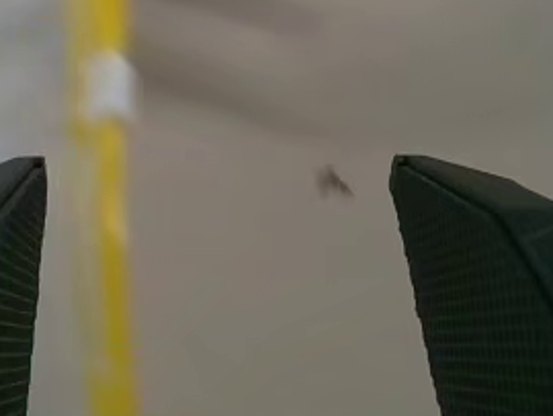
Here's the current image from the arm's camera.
So how far away from us is pixel 287,29 in this picture in mm? Reply in plain English.
=> Roughly 235 millimetres.
I want to know how far pixel 437,74 is from the camera. Measure in mm. Reply in plain English.
=> I'd estimate 223 millimetres.
Work out how far pixel 246,123 is from pixel 549,359. Measure in mm. Reply in plain English.
=> Around 148 millimetres, point to point.
is pixel 267,91 nearer to camera compared to pixel 496,208
=> nope
